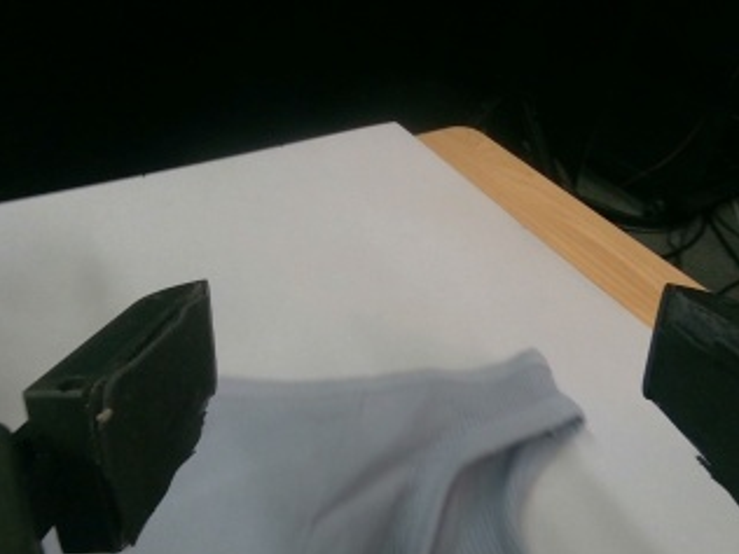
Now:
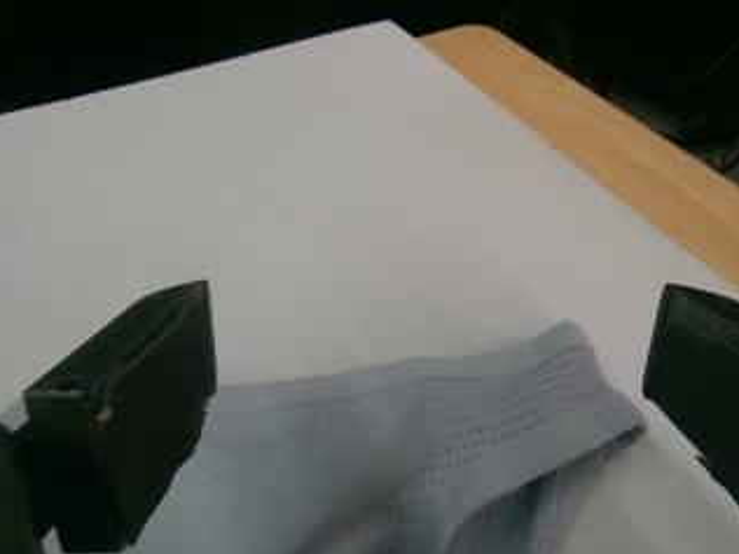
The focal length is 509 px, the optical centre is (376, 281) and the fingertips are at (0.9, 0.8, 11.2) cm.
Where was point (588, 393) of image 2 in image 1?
[545, 395]
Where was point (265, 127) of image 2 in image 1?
[299, 203]
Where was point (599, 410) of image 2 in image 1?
[553, 405]
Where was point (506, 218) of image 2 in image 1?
[486, 278]
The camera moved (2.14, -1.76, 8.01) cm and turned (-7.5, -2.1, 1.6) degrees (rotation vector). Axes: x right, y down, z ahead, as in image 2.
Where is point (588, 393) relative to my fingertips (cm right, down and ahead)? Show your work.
Same point in image 1: (545, 395)
Lens distortion: small
Without the rotation = (545, 395) rotated by (7.5, 2.1, -1.6) degrees = (565, 323)
Parallax in y = 323 − 393 = -70 px
Pixels from centre = 323 − 281 = 42 px
Depth = (focal length × move down − pixels from centre × move ahead) ÷ parallax = (509 × (-1.76) − 42 × 8.01) ÷ (-70) = (-895.84 − 336.42) ÷ (-70) = -1232.26 ÷ (-70) = 17.6 cm
Right of the camera = (x − centre x) × depth ÷ focal length = (588 − 376) × 17.6 ÷ 509 = 7.3 cm
Down from the camera = (y − centre y) × depth ÷ focal length = (393 − 281) × 17.6 ÷ 509 = 3.9 cm
From the fingertips = (right, down, depth) − fingertips = (7.3, 3.9, 17.6) − (0.9, 0.8, 11.2) = (6.4, 3.1, 6.4) cm
Between the fingers? no
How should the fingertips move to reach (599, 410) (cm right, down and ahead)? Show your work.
Same point in image 1: (553, 405)
Lens distortion: small
Without the rotation = (553, 405) rotated by (7.5, 2.1, -1.6) degrees = (572, 332)
Parallax in y = 332 − 410 = -78 px
Pixels from centre = 332 − 281 = 51 px
Depth = (focal length × move down − pixels from centre × move ahead) ÷ parallax = (509 × (-1.76) − 51 × 8.01) ÷ (-78) = (-895.84 − 408.51) ÷ (-78) = -1304.35 ÷ (-78) = 16.7 cm
Right of the camera = (x − centre x) × depth ÷ focal length = (599 − 376) × 16.7 ÷ 509 = 7.3 cm
Down from the camera = (y − centre y) × depth ÷ focal length = (410 − 281) × 16.7 ÷ 509 = 4.2 cm
From the fingertips = (right, down, depth) − fingertips = (7.3, 4.2, 16.7) − (0.9, 0.8, 11.2) = (6.4, 3.4, 5.5) cm
Between the fingers? no
